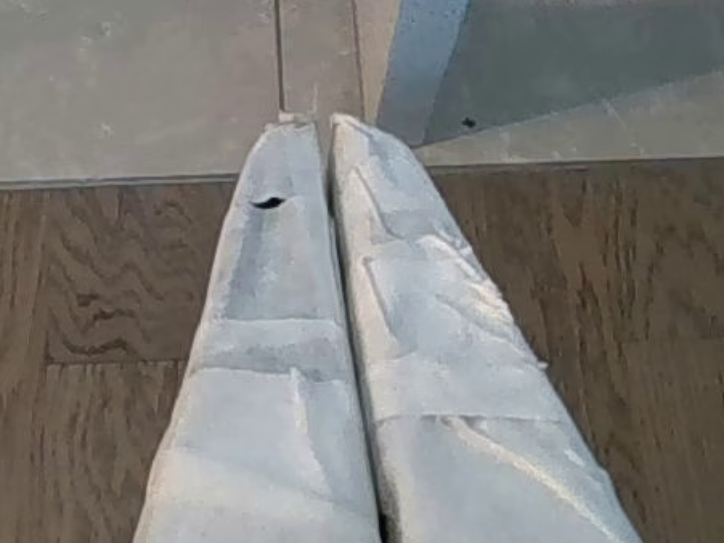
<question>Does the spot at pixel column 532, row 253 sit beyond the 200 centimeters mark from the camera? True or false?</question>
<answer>false</answer>
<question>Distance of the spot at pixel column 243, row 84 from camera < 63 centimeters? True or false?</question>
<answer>false</answer>
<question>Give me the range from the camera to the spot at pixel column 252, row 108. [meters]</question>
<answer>0.781 meters</answer>
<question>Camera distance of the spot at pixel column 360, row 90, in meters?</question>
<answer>0.794 meters</answer>
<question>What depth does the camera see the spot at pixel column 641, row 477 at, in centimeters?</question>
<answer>72.0 centimeters</answer>
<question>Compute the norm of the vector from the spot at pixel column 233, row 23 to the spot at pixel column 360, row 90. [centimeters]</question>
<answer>11.4 centimeters</answer>
